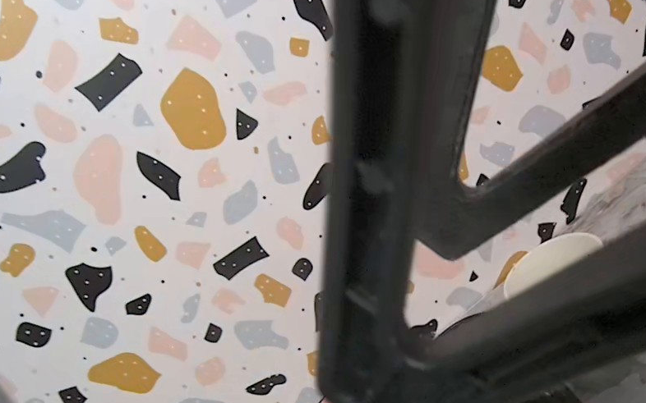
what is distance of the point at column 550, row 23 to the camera 63.8 centimeters
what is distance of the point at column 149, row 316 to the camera 58.9 centimeters
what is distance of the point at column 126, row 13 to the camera 56.5 centimeters
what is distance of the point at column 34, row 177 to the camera 56.0 centimeters
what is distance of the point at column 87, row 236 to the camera 57.3 centimeters
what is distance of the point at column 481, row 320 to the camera 6.5 centimeters
